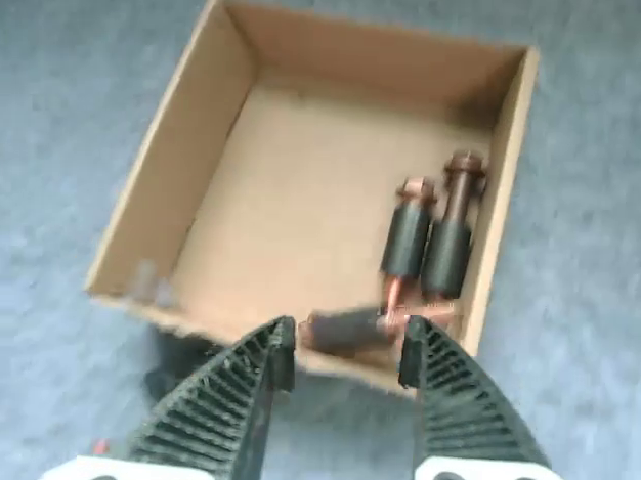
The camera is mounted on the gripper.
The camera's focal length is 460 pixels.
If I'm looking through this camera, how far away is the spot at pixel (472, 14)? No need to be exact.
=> The distance between the camera and the spot at pixel (472, 14) comes out to 0.26 m.
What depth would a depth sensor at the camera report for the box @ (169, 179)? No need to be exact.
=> From the look of it, the box @ (169, 179) is 0.22 m from the camera.
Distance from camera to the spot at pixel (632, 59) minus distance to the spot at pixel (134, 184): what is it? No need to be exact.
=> The depth of the spot at pixel (632, 59) minus the depth of the spot at pixel (134, 184) comes out to 0.04 m.
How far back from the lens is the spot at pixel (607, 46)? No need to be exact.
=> The spot at pixel (607, 46) is at a depth of 0.24 m.
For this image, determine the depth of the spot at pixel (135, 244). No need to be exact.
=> In this image, the depth of the spot at pixel (135, 244) is roughly 0.21 m.
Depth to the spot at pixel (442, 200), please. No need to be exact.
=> Seen from the camera, the spot at pixel (442, 200) lies at a depth of 0.23 m.
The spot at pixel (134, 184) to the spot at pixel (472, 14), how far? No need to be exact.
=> Straight-line distance, the spot at pixel (134, 184) to the spot at pixel (472, 14): 0.20 m.
